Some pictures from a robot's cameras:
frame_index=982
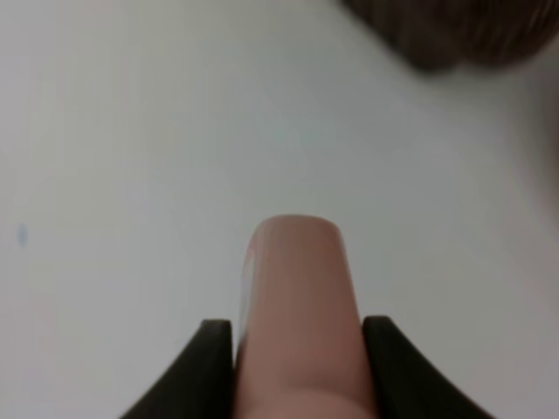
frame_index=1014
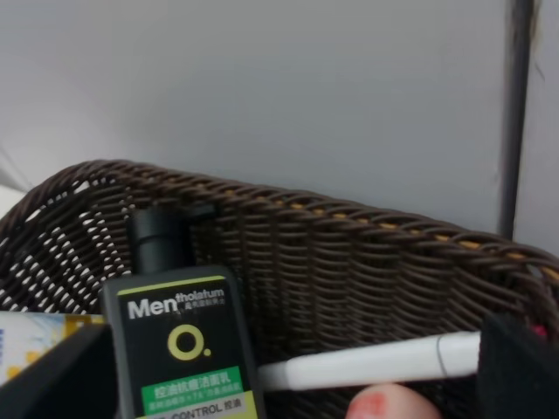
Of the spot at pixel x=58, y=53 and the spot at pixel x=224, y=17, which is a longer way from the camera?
the spot at pixel x=58, y=53
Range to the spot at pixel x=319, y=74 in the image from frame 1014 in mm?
258 mm
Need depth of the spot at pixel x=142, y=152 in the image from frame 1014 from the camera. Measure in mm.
353 mm
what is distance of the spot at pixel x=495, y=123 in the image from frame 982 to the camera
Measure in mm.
354 mm
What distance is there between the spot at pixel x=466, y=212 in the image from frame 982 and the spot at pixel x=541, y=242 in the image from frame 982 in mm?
53 mm
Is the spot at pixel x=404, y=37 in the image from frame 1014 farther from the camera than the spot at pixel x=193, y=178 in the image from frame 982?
no
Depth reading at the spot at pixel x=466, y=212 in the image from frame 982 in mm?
348 mm
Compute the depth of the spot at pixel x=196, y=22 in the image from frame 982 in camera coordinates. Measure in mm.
351 mm
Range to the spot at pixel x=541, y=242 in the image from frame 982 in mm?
350 mm
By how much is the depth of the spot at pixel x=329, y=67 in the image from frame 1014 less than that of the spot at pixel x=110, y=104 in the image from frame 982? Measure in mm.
90 mm
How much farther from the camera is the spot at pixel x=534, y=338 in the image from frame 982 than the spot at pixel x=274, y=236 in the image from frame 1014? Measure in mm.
53 mm
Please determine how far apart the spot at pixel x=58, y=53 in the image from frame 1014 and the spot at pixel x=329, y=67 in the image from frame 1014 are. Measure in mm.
184 mm
